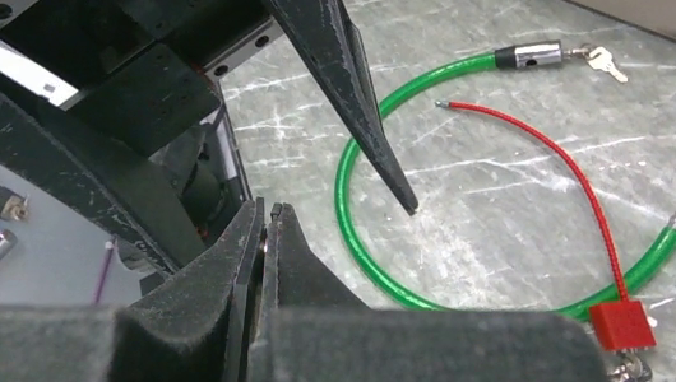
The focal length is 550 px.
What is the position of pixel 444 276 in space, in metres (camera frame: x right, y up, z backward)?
(0.086, -0.070, -0.472)

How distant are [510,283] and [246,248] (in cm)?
38.5

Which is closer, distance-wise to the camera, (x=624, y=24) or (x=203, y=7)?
(x=203, y=7)

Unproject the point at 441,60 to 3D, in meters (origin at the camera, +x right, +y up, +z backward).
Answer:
(0.106, 0.135, -0.573)

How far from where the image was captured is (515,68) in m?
0.54

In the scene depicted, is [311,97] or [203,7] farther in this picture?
[311,97]

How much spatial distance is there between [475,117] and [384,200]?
0.383 feet

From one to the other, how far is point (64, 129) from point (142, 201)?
0.04 metres

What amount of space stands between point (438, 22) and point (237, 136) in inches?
9.95

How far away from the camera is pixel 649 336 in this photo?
0.40 m

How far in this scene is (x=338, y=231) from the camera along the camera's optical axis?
51.9cm

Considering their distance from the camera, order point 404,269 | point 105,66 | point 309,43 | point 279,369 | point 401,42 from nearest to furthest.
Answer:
point 279,369, point 309,43, point 105,66, point 404,269, point 401,42

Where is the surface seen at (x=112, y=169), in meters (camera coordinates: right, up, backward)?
(-0.074, 0.007, -0.175)

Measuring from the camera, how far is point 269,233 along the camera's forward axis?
0.12 m

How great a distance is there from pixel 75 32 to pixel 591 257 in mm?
405

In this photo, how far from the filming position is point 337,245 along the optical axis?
513mm

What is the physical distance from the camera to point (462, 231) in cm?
48.5

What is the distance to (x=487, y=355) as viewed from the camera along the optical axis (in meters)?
0.03

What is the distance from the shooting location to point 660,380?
0.40 meters

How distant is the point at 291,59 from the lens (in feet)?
2.10

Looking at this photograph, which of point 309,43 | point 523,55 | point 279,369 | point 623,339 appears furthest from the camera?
point 523,55

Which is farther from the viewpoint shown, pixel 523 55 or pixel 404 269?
pixel 523 55

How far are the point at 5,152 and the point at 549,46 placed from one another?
0.48 m
